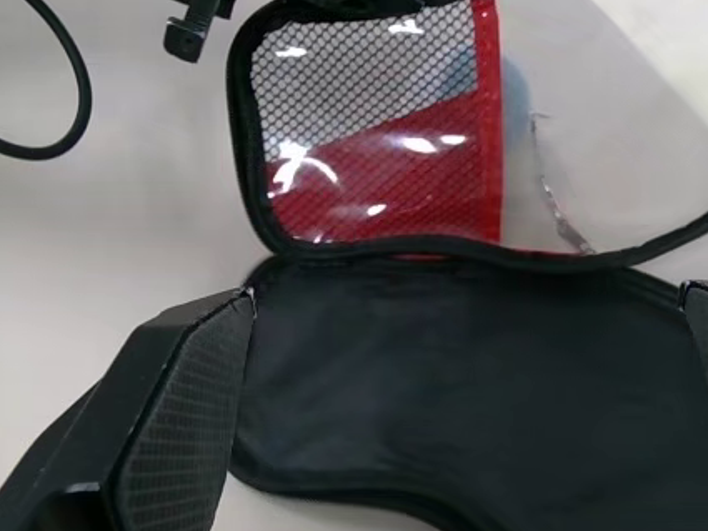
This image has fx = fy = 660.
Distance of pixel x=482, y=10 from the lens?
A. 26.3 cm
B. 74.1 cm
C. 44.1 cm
A. 26.3 cm
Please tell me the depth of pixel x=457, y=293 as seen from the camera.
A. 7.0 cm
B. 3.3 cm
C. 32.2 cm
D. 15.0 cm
C. 32.2 cm
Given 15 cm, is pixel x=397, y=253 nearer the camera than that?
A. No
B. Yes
A. No
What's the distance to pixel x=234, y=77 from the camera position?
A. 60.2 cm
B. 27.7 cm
B. 27.7 cm
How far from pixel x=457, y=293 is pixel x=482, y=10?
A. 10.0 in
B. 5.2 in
B. 5.2 in
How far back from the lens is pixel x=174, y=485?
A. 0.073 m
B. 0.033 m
A. 0.073 m
